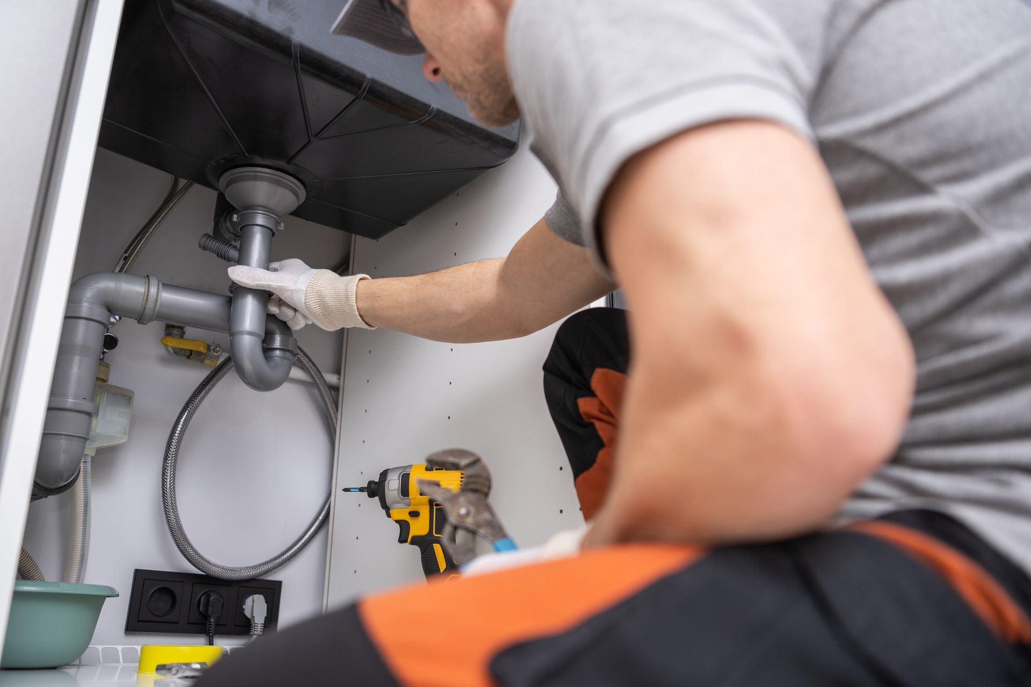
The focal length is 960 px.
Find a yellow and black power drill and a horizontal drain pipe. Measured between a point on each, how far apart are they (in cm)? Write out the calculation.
Yellow and black power drill: pixel (415, 511), depth ≈ 127.0 cm
Horizontal drain pipe: pixel (144, 307), depth ≈ 125.1 cm
Gap across the image ≈ 44.1 cm
Depth gap = 127.0 - 125.1 = 1.9 cm
Distance = sqrt(gap across the image^2 + depth gap^2) = sqrt(44.1^2 + 1.9^2) = 44.1 cm
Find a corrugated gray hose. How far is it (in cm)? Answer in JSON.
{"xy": [173, 458], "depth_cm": 138.0}
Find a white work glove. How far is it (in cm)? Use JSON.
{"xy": [305, 293], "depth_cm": 128.6}
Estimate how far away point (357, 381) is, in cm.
156.8
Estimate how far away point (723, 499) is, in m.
0.555
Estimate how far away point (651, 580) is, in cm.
55.8
